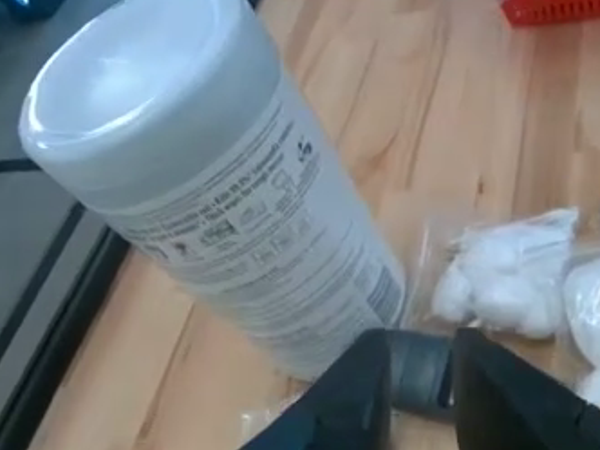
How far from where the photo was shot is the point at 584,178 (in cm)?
36.2

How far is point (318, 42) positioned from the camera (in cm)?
59.3

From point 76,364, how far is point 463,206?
316mm

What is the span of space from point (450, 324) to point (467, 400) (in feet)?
0.866

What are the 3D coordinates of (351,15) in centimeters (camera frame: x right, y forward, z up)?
(5.3, 59.6, 21.0)

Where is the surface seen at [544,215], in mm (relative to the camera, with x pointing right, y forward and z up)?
(150, 345, 6)

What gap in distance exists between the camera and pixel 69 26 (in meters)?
3.334

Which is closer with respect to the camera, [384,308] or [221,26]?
[221,26]

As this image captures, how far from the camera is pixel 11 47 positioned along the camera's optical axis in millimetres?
3491

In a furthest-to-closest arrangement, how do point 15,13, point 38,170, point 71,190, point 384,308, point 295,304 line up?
point 15,13, point 38,170, point 384,308, point 295,304, point 71,190

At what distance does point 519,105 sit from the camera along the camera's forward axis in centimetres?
42.4

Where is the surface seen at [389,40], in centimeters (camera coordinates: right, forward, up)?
(8.4, 54.3, 17.0)

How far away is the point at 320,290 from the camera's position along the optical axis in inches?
11.46

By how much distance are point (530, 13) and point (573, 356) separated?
0.291 meters

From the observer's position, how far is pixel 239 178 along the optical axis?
0.235 metres

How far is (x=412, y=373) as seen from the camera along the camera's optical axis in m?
0.298

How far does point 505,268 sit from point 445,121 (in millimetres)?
166

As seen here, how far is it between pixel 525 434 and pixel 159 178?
18.1 cm

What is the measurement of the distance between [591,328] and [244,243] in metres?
0.174

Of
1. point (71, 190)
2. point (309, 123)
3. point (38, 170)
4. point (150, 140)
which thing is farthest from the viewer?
point (38, 170)

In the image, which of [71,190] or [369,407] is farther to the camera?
[71,190]

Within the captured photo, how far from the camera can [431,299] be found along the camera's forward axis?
359mm

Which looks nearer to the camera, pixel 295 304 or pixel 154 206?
pixel 154 206
